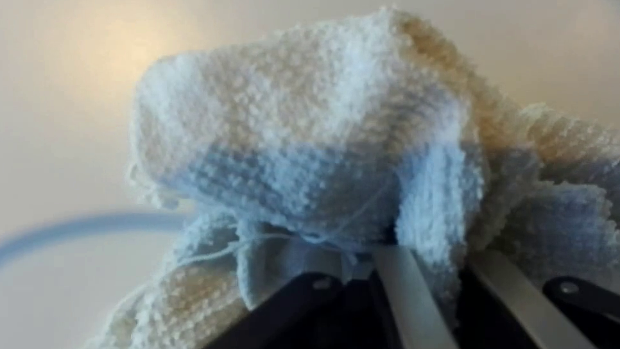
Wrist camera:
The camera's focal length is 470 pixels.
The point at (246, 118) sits 123 millimeters from the camera.
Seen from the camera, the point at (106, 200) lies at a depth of 164 millimeters.
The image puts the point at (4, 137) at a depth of 160 millimeters.
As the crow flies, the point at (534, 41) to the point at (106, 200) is 161 millimeters.
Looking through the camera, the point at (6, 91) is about 158 millimeters away.
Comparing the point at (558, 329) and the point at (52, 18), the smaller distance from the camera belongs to the point at (558, 329).
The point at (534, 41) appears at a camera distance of 169 millimeters.
